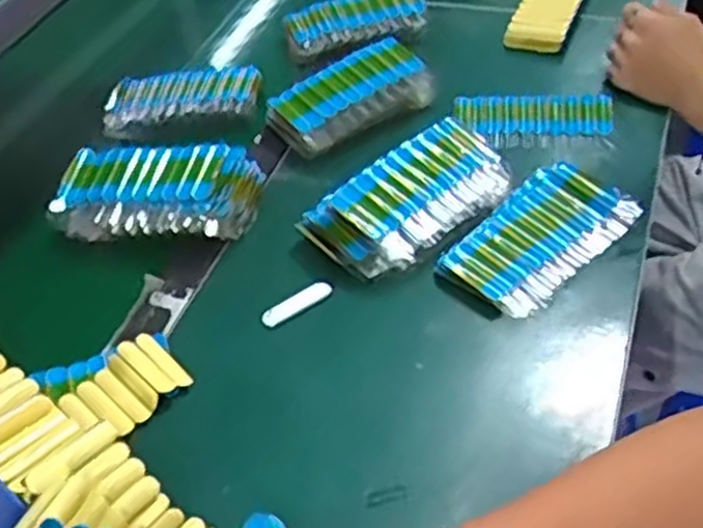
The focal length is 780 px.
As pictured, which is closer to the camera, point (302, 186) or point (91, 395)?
point (91, 395)

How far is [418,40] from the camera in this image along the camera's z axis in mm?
910

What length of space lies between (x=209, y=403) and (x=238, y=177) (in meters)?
0.21

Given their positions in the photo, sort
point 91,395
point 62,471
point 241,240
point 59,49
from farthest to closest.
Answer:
point 59,49
point 241,240
point 91,395
point 62,471

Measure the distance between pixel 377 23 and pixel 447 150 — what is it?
0.27 meters

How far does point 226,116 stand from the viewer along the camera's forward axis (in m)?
0.83

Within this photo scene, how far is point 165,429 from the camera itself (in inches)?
22.97

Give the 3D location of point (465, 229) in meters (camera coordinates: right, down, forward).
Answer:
(0.097, -0.029, 0.660)

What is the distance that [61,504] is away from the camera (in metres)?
0.48

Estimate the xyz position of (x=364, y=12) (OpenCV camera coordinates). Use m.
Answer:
(0.015, -0.290, 0.909)

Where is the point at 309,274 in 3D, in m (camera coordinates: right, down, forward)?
(-0.036, 0.009, 0.665)

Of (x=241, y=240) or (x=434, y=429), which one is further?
(x=241, y=240)

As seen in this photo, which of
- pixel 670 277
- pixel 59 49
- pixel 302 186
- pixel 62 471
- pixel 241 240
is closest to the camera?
pixel 62 471

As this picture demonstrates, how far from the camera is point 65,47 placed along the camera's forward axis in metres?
2.12

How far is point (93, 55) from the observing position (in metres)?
2.17

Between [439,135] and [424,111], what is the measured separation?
14.8 cm

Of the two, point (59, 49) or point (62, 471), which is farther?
point (59, 49)

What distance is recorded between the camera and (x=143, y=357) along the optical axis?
60.0 cm

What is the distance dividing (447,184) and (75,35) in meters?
1.75

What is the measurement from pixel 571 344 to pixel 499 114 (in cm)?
28.5

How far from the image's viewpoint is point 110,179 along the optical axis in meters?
0.71

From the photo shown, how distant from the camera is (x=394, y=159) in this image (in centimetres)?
68.3

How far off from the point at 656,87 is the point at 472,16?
0.753 ft
